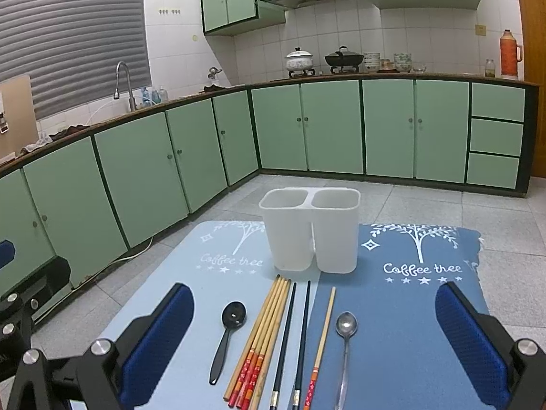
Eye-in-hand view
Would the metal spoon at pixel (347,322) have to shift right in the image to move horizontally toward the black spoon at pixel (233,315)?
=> no
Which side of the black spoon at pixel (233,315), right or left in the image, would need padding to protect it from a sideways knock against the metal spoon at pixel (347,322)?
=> right
